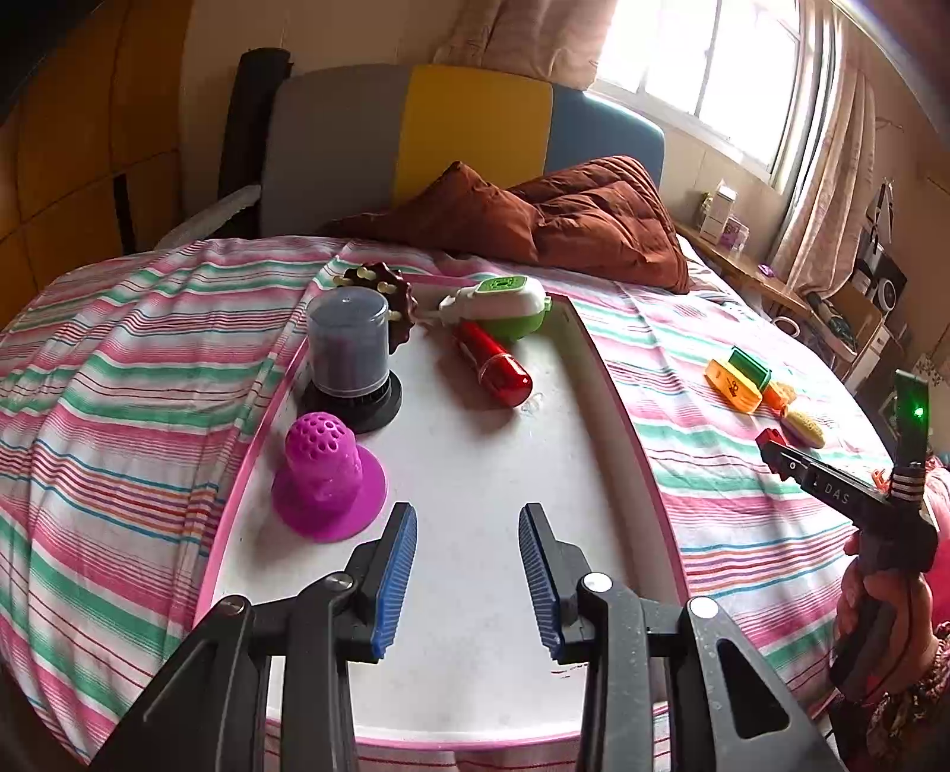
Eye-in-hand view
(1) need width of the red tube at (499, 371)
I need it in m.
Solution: 0.023 m.
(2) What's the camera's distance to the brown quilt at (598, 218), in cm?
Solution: 43.3 cm.
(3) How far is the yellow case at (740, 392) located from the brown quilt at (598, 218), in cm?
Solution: 30.2 cm.
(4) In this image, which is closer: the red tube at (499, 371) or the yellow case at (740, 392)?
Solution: The red tube.
